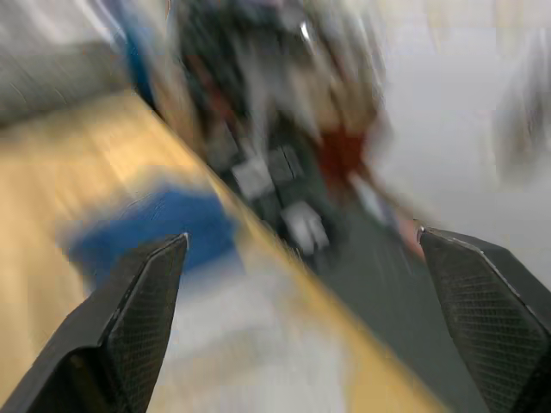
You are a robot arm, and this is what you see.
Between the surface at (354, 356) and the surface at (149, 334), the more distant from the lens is the surface at (354, 356).
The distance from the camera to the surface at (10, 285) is 13.4 in.
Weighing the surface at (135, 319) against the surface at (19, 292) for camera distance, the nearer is the surface at (135, 319).
